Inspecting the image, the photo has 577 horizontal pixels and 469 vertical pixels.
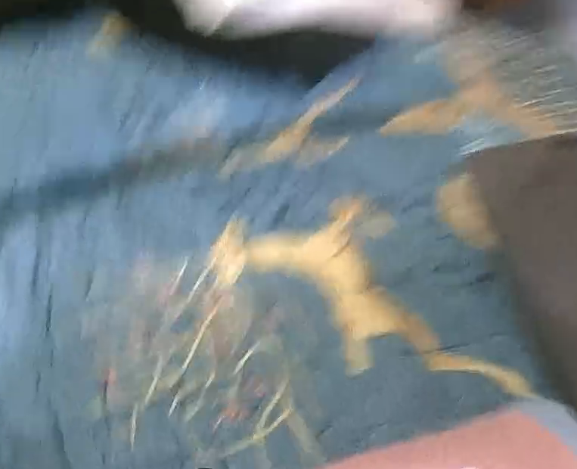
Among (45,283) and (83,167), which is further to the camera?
(83,167)

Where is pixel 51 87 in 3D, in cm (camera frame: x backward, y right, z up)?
(-45.6, -20.9, 13.8)

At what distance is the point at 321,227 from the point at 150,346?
12.1cm

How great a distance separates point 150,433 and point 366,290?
0.13 metres

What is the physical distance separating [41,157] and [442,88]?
34.7 cm

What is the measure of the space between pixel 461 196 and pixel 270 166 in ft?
0.42

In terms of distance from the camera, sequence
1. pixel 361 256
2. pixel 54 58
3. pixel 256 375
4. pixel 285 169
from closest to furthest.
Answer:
pixel 256 375 < pixel 361 256 < pixel 285 169 < pixel 54 58

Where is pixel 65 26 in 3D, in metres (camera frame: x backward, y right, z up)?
(-0.506, -0.223, 0.216)

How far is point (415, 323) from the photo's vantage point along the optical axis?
28.2 centimetres

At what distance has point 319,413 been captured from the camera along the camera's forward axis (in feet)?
0.82

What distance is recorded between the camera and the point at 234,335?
0.916 feet

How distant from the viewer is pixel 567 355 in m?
0.20

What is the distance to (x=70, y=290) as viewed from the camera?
30.6 cm

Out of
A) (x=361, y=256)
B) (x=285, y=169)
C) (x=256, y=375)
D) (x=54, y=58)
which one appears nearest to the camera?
(x=256, y=375)

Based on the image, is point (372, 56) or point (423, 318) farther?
point (372, 56)

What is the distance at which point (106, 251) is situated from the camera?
32.7cm

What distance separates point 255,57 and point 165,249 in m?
0.21

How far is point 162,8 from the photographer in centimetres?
47.7

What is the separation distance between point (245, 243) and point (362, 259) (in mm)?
68

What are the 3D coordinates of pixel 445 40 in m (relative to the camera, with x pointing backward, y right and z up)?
(-0.519, 0.148, 0.198)

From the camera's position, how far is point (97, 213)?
35.8 centimetres

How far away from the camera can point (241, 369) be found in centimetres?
26.6

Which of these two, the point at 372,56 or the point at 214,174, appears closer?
the point at 214,174
